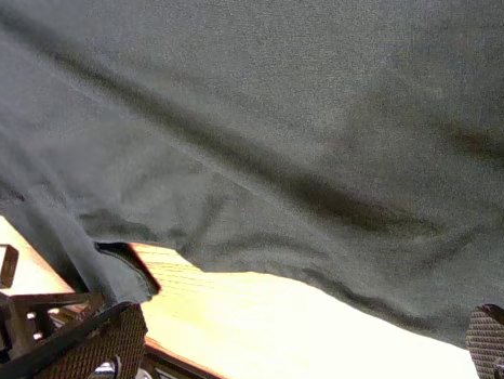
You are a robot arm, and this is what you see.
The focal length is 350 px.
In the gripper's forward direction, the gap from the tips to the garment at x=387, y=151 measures 79 mm.
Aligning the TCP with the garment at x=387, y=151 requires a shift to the right.
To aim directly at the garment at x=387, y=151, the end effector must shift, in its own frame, up.
